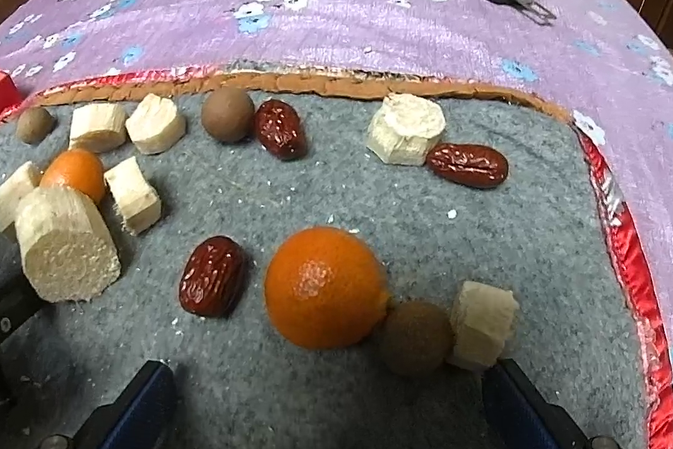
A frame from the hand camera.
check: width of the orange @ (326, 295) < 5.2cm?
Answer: yes
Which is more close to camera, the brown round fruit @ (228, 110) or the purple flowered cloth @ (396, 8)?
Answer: the brown round fruit
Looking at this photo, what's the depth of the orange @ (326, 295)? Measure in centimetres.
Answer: 9.7cm
